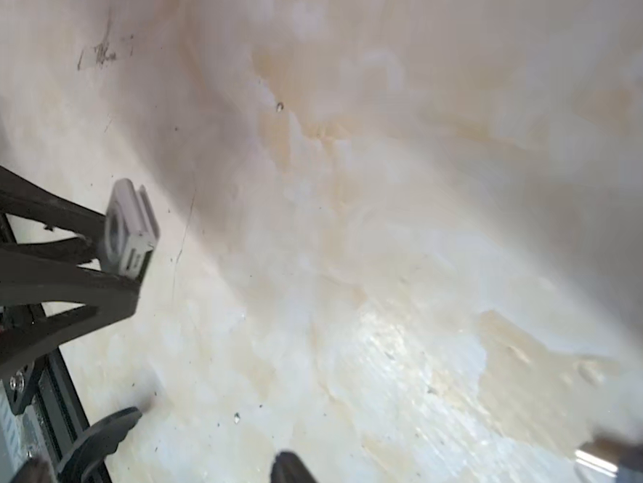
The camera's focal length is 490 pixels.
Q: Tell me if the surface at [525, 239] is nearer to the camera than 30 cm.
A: Yes
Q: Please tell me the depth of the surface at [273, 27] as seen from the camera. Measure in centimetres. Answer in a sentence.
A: The distance between the lens and the surface at [273, 27] is 19.8 cm.
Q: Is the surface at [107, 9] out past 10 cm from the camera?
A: Yes
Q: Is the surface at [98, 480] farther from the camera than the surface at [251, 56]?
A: Yes
